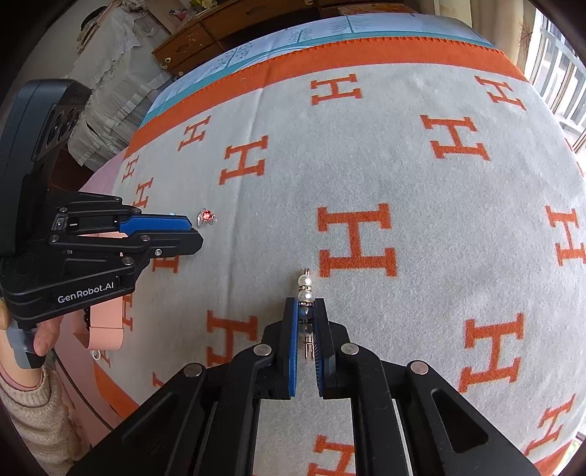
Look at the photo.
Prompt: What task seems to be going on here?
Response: Picking up small jewellery-like items

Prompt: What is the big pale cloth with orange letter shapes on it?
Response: It looks like a blanket with a repeated H pattern.

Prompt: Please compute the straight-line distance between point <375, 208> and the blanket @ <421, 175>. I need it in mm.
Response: Roughly 40 millimetres

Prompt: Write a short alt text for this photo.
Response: Black gripper jaws reach over a pale patterned cloth, with a second gripper coming in from the left.

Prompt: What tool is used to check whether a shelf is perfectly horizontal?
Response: A spirit level

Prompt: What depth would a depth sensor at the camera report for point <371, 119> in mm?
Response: Roughly 147 millimetres

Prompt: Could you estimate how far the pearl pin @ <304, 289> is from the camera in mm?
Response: Roughly 127 millimetres

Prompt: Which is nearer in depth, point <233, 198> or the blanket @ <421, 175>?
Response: The blanket @ <421, 175>

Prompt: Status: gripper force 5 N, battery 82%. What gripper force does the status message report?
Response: 5 N

